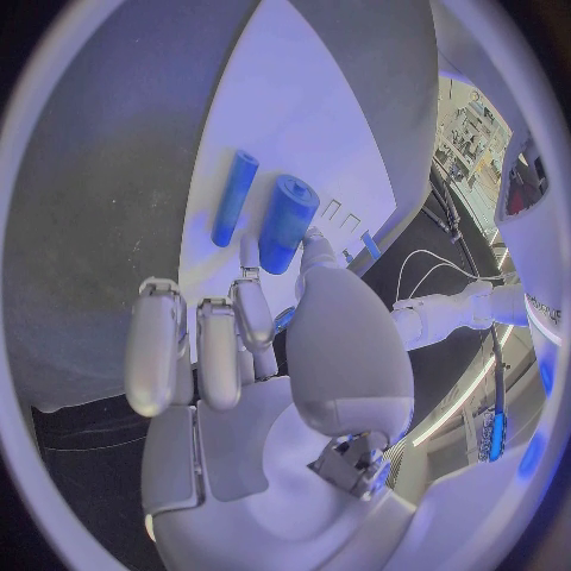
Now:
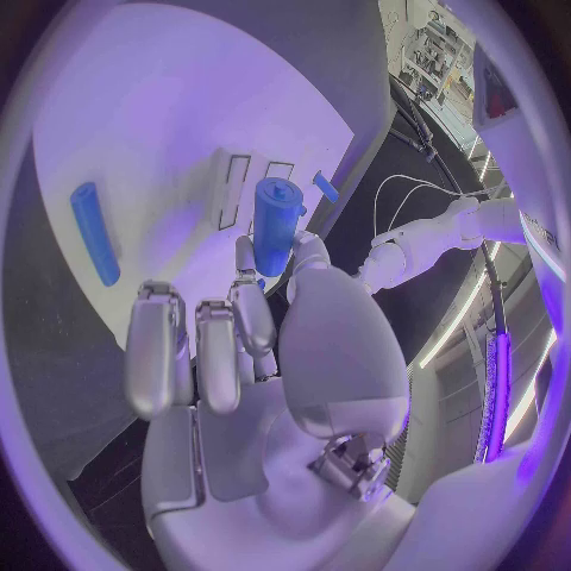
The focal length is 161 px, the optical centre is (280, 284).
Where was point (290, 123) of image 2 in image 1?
[365, 186]
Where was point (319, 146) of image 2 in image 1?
[374, 210]
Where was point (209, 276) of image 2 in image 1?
[269, 283]
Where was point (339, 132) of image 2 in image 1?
[389, 202]
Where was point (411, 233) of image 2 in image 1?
[429, 305]
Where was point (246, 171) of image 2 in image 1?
[335, 211]
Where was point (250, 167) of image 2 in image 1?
[338, 209]
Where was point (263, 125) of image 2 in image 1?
[351, 182]
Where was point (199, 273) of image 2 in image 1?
[265, 275]
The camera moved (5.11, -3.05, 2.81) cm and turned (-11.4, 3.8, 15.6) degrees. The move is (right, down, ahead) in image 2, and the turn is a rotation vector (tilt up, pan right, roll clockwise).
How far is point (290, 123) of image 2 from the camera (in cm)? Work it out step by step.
Match in image 1: (365, 186)
Lens distortion: too large to triangulate
Depth ≈ 12.4 cm
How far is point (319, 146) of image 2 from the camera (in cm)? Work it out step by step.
Match in image 1: (374, 210)
Lens distortion: too large to triangulate
Depth ≈ 18.6 cm
